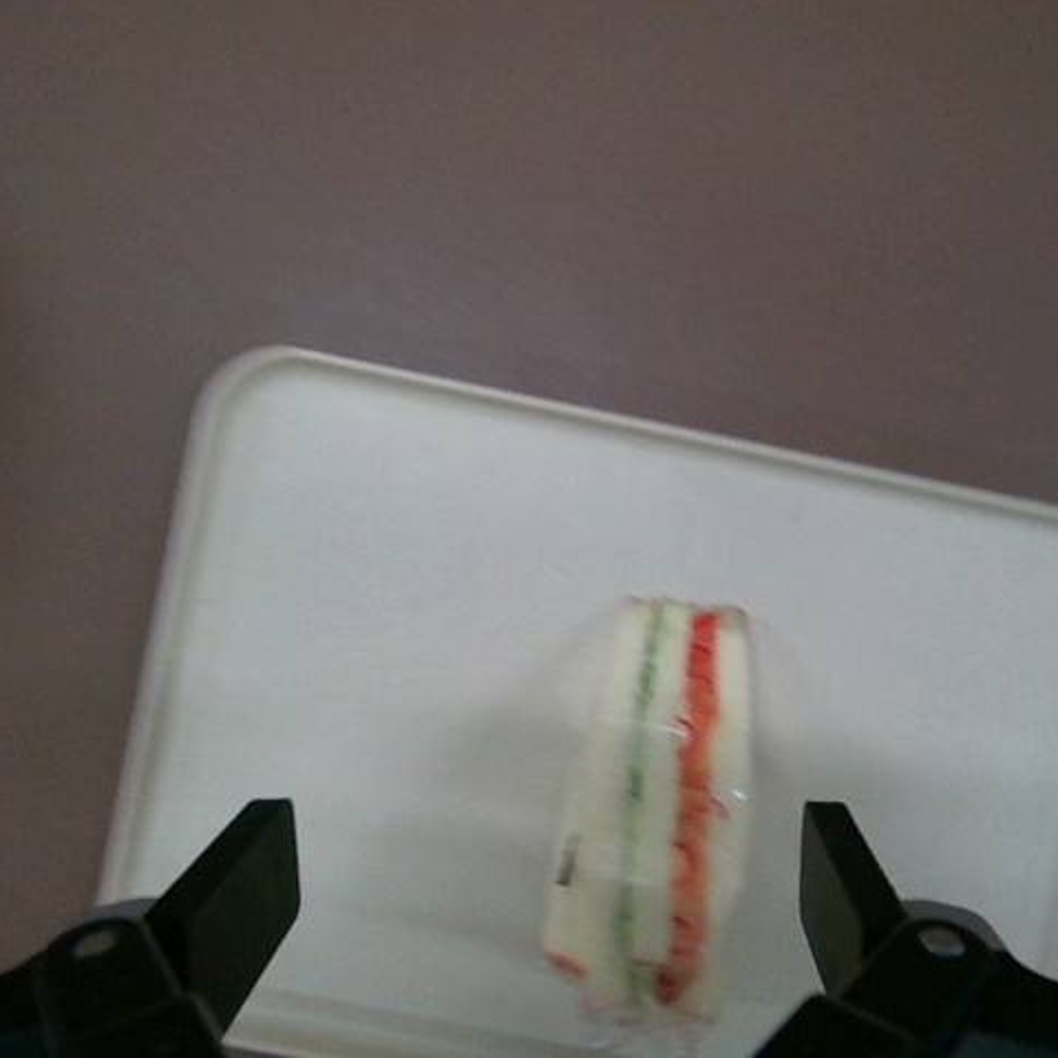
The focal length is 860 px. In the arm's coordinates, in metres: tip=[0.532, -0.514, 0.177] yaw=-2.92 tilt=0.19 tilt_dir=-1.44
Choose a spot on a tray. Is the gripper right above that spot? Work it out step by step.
Tray: pixel (405, 551)
Going straight down, the gripper lands at: (579, 682)
Gap right in the image ≈ -0.068 m
Gap up in the image ≈ 0.053 m
Image right, in the arm's axes = (cos(yaw), sin(yaw)) = (cos(-2.92), sin(-2.92)) = (-0.976, -0.220)
Image up, in the arm's axes = (-sin(yaw), cos(yaw)) = (0.220, -0.976)
Move = gap right * image right + gap up * image up = -0.068 * (-0.976, -0.220) + 0.053 * (0.220, -0.976) = (0.078, -0.037) m
Target = tip + move = (0.532, -0.514) + (0.078, -0.037) = (0.610, -0.551) m
Length of the move = sqrt(0.078^2 + (-0.037)^2) = 0.086 m
Lined up (within 0.02 m)? 0.086 >= 0.02, so no
